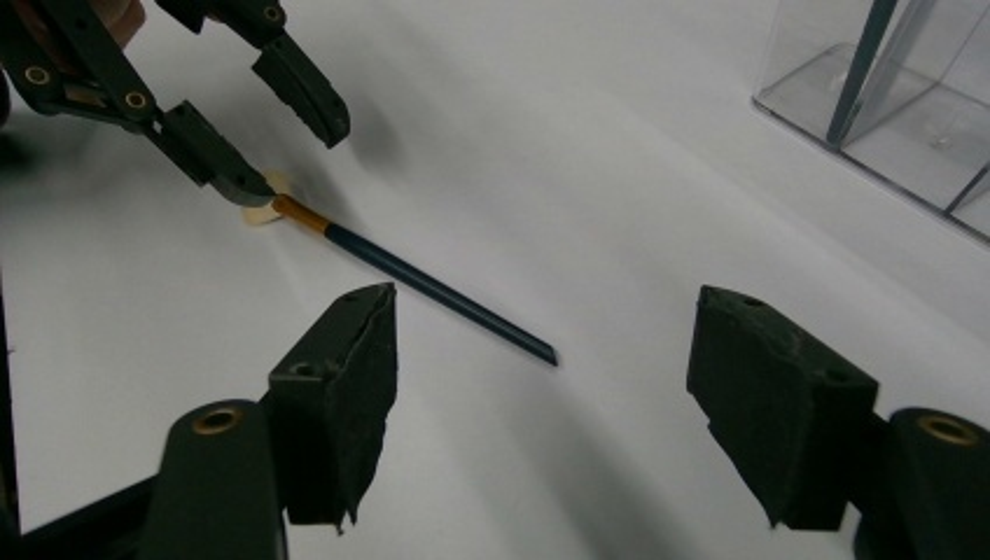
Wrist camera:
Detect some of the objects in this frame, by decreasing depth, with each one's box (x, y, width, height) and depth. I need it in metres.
dark stick: [827, 0, 70, 149], 0.175 m
clear acrylic holder: [754, 0, 236, 240], 0.158 m

